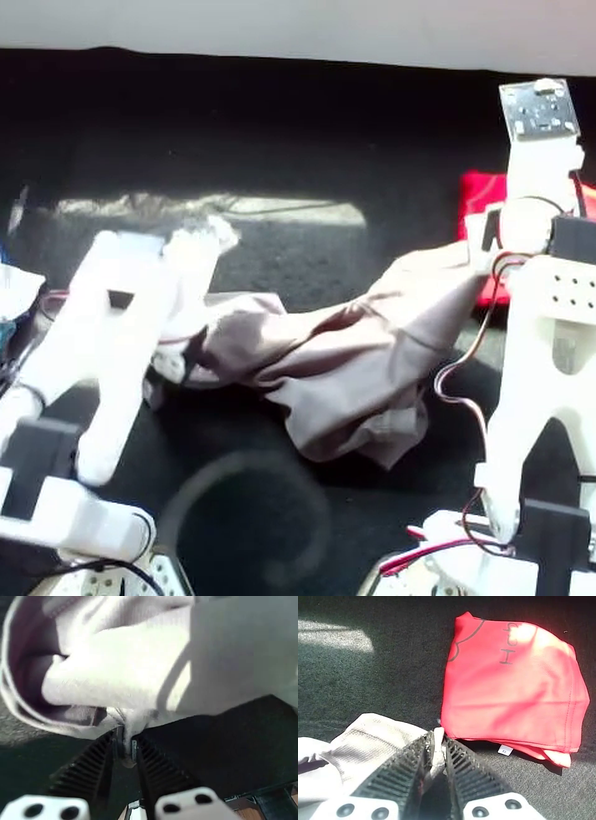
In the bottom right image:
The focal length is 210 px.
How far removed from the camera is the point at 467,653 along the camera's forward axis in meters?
0.24

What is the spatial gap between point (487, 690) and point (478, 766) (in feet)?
0.46

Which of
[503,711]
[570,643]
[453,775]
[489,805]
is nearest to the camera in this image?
[489,805]

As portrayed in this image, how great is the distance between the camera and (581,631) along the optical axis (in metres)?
0.29

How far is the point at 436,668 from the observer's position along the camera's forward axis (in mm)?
264

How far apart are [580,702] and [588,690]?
2.45 inches

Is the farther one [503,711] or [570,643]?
[570,643]

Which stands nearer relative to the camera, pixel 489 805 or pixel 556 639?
pixel 489 805

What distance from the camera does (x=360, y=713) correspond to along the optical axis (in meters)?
0.25

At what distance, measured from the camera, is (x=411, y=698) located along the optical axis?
25.7cm

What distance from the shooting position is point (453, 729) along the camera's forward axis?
0.740 ft

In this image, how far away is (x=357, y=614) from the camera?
10.30 inches

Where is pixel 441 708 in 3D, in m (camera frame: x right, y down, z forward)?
(-0.004, 0.004, 0.259)

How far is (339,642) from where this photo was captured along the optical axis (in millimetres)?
256

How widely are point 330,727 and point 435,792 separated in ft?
0.46

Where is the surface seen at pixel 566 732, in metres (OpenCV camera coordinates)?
(0.133, 0.029, 0.234)

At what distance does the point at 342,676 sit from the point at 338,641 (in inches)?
1.72

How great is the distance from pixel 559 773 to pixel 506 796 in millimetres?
228

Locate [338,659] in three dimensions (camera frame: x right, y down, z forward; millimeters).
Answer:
(-127, -54, 253)

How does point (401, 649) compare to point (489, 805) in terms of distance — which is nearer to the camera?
point (489, 805)

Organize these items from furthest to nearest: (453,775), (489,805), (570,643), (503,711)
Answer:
1. (570,643)
2. (503,711)
3. (453,775)
4. (489,805)

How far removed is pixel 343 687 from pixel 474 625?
0.554 ft

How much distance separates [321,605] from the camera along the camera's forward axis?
0.847 ft
